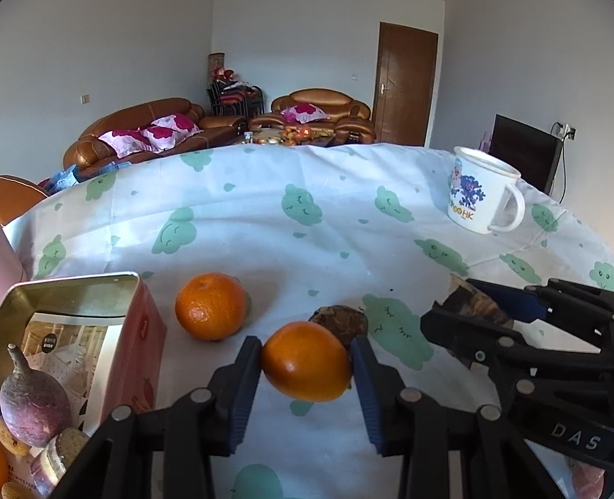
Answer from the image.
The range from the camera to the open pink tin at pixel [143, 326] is 135 mm.
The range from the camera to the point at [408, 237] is 285 mm.
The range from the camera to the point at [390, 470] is 100 mm.
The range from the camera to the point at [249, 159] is 323 mm.
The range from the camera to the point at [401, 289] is 215 mm.
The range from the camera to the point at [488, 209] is 292 mm.
